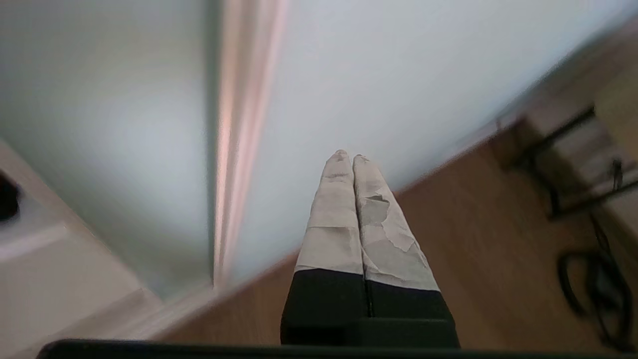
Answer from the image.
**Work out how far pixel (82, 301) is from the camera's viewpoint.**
I'd say 69.0 cm.

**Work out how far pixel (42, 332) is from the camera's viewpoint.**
I'd say 67.9 cm.

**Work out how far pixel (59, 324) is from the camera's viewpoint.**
I'd say 69.0 cm.

